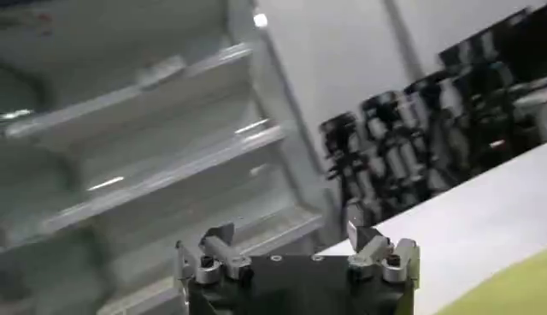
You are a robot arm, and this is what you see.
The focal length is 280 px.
> Which is closer to the camera if you compare the spot at pixel (91, 281) and the spot at pixel (132, 163)?
the spot at pixel (91, 281)
> Order the spot at pixel (338, 71) and the spot at pixel (125, 285) by distance to the camera: which is closest?
the spot at pixel (125, 285)
> What's the depth to the spot at pixel (73, 152) in m?
1.27m
> Tell me the distance from the viewpoint to the spot at pixel (66, 270). Use m.
1.00m
